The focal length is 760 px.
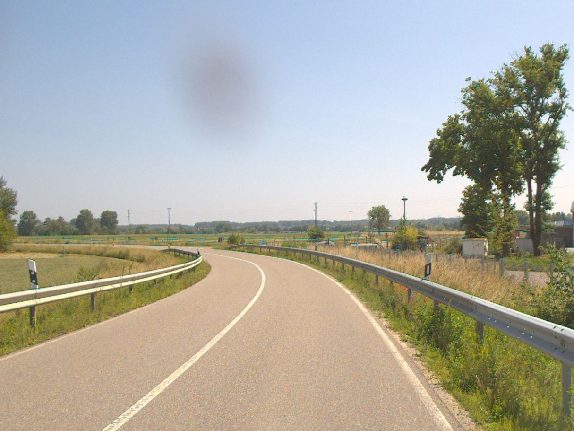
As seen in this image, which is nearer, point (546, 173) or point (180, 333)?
point (180, 333)

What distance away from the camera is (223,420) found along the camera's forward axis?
6.88m

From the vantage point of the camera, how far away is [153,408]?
24.8 feet

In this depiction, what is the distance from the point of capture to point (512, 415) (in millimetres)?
6792

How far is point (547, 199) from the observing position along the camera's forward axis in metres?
64.7

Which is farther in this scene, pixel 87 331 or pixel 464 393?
pixel 87 331

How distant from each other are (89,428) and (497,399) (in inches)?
150

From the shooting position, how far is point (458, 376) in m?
8.45

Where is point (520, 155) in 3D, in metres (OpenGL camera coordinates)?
(20.67, 5.05, -66.22)

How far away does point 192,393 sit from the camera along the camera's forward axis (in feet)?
26.8

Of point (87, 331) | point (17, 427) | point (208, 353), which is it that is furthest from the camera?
point (87, 331)

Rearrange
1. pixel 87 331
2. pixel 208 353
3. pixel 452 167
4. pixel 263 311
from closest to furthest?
pixel 208 353, pixel 87 331, pixel 263 311, pixel 452 167

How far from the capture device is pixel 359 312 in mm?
17550

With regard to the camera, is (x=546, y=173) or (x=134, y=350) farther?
(x=546, y=173)

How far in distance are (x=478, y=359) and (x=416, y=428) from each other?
2.00 metres

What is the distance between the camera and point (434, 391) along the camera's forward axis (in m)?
7.90

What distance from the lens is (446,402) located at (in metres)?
7.40

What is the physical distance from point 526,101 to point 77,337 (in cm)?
5613

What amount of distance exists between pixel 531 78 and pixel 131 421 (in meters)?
60.0

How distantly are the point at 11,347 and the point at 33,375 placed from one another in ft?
10.4

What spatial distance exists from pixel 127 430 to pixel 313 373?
9.93 feet

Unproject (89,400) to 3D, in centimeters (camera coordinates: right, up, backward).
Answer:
(-204, -184, -814)

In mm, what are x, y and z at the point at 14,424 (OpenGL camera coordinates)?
(-2452, -1802, -7109)
